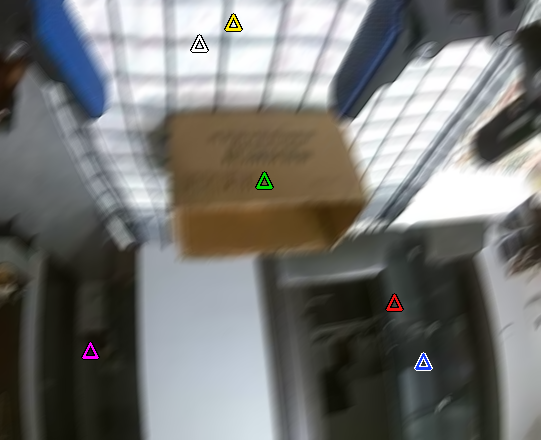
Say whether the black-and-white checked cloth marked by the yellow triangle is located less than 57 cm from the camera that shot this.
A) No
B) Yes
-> B
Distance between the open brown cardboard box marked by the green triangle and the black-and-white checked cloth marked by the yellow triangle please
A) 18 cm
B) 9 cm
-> A
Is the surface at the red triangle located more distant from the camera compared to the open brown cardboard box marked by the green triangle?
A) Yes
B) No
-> A
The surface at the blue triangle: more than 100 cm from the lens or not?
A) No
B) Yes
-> B
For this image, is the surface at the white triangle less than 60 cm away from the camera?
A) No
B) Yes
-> B
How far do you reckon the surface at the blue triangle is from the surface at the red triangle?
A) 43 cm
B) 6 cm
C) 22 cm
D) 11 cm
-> A
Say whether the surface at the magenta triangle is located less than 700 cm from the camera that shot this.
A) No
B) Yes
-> B
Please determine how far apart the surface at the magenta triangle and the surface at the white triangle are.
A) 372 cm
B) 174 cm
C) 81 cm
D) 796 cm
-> A
